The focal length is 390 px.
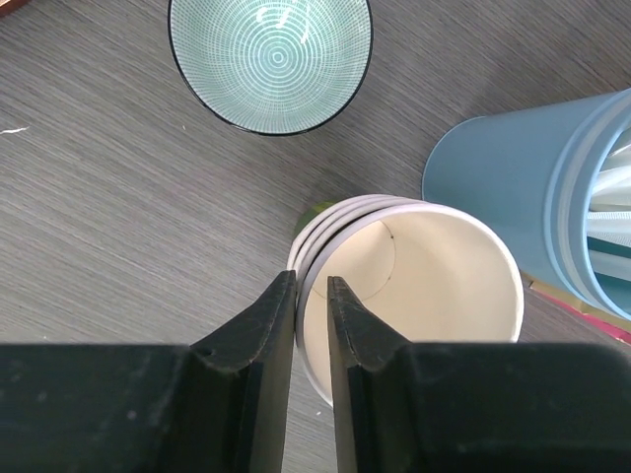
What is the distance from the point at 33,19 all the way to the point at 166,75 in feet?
0.277

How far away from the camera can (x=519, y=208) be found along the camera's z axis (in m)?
0.190

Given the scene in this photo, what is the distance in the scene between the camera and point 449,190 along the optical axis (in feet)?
0.864

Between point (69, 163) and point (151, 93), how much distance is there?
0.074 m

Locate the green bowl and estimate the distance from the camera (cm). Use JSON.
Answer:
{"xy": [271, 59], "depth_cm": 25.4}

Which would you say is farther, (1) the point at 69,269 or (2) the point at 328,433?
(2) the point at 328,433

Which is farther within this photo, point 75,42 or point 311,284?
point 75,42

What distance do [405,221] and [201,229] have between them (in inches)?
6.13

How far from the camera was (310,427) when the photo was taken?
0.327 meters

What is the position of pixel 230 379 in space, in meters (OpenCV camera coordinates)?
(-0.010, 0.017, 0.045)

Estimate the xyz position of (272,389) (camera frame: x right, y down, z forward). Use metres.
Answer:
(-0.009, 0.030, 0.076)

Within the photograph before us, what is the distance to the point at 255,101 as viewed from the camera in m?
0.251

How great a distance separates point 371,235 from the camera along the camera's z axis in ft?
0.706

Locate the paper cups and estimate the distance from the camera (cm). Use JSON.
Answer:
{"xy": [434, 266], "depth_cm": 19.0}

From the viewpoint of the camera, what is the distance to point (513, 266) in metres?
0.146

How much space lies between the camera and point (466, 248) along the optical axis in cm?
16.2

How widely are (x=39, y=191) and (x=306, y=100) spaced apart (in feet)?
0.631

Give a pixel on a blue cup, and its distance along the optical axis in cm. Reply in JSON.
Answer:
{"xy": [514, 186], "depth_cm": 19.4}

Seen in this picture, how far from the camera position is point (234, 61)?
0.247 metres
